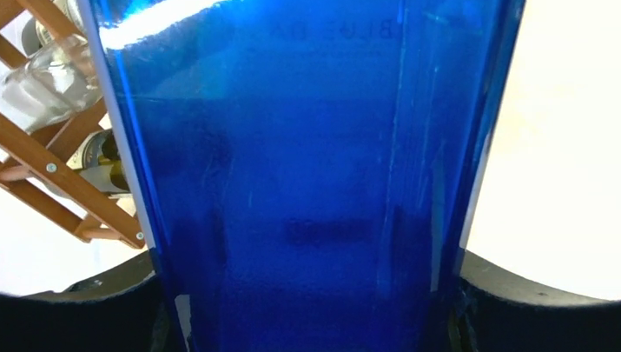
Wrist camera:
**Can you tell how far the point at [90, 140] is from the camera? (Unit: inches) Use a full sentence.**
The point at [90, 140] is at a depth of 14.1 inches.

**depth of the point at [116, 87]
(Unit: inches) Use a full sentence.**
The camera's distance to the point at [116, 87] comes out to 2.6 inches.

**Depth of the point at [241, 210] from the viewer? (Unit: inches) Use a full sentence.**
The camera is separated from the point at [241, 210] by 3.0 inches.

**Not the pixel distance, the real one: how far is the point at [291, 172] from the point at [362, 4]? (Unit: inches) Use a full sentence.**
The straight-line distance between the point at [291, 172] and the point at [362, 4] is 1.3 inches.

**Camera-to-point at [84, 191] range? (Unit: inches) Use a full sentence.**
The point at [84, 191] is at a depth of 13.3 inches.

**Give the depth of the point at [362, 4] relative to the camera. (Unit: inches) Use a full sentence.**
From where the picture was taken, the point at [362, 4] is about 2.4 inches away.

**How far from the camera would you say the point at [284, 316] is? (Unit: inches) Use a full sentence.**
From the lens, the point at [284, 316] is about 3.4 inches away.

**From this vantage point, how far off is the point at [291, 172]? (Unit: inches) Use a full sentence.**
From the lens, the point at [291, 172] is about 2.9 inches away.

